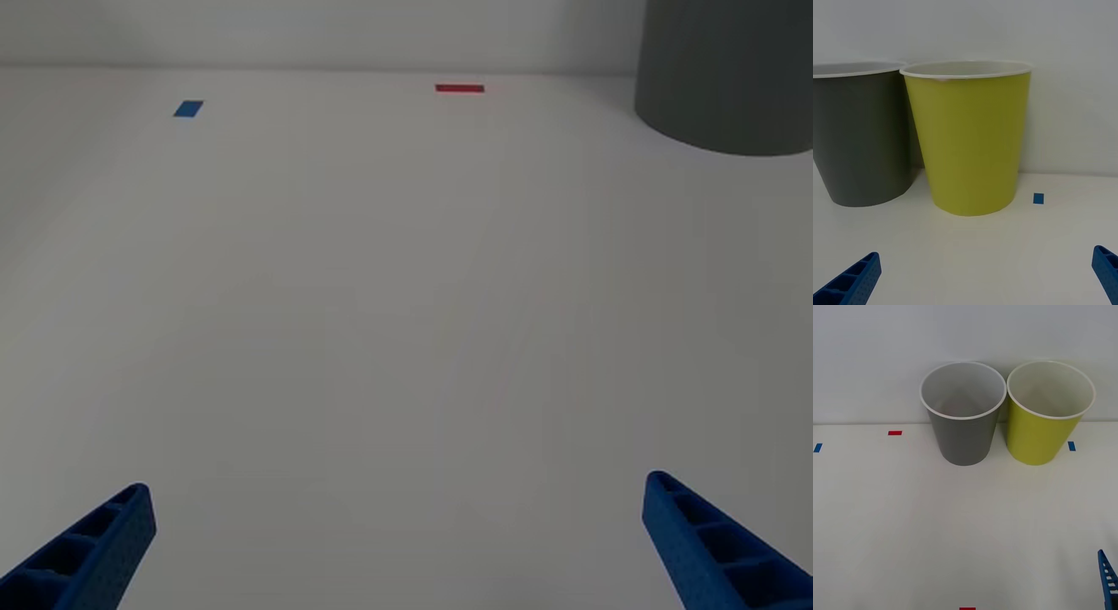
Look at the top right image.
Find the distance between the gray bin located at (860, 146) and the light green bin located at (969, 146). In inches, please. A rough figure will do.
7

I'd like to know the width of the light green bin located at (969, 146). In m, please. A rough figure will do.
0.17

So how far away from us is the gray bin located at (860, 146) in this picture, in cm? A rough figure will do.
45

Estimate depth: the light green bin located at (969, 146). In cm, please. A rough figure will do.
42

